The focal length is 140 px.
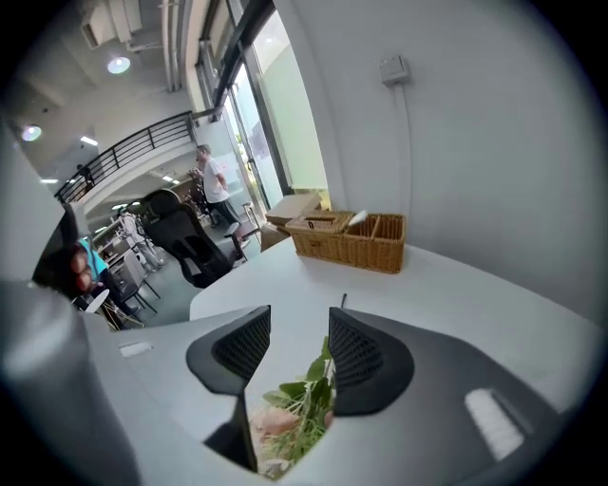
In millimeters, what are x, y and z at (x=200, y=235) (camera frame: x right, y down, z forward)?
(-717, -25, 899)

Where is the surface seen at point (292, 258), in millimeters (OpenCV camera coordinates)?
(-32, 61, 452)

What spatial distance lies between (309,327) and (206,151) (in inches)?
97.42

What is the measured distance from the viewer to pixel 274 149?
4.581 feet

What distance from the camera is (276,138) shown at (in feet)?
4.331

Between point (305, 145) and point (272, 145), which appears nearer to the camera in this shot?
point (305, 145)

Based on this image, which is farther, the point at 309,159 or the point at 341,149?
the point at 309,159

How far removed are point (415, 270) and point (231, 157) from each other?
321.6 centimetres

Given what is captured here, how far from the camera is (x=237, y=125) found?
1.742 m

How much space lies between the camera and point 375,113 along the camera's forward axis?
36.3 centimetres

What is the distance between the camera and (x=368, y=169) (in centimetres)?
50.5

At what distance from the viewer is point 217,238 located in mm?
3099

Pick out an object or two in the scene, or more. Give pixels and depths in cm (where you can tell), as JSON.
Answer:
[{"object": "flowers", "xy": [295, 418]}, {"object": "person", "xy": [213, 180], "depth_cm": 178.9}, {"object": "basket", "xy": [351, 238], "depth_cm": 31.9}]

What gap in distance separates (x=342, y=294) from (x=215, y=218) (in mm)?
4876

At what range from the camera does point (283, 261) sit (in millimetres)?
448

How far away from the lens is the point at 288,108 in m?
1.002

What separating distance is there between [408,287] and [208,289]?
0.545 meters
